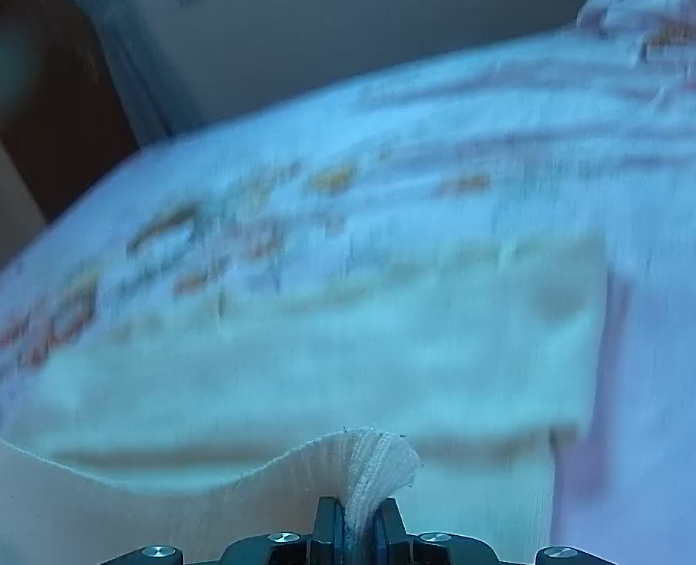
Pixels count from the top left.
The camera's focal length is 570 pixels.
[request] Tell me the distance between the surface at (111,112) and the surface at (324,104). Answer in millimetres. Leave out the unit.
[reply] 1477
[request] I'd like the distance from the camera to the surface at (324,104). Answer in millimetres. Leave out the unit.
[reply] 1098
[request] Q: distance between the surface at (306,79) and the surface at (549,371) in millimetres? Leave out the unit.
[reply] 1854
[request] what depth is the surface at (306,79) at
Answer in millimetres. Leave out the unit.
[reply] 1944
